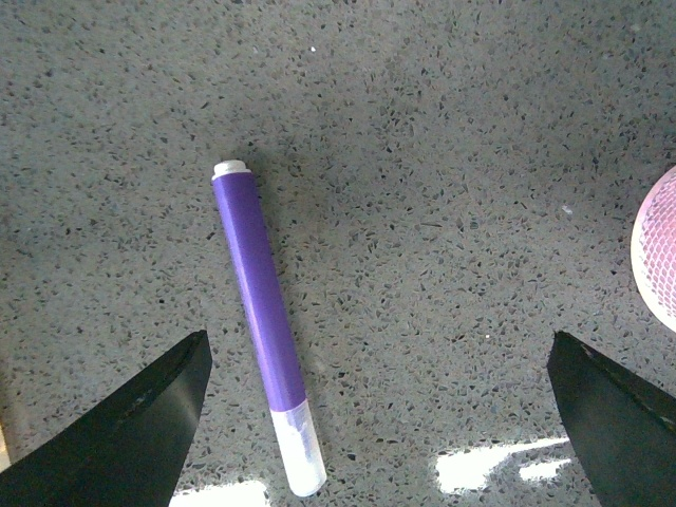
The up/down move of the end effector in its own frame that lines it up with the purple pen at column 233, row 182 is 15 mm up.
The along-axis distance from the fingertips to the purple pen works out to 75 mm.
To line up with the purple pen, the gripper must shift left.
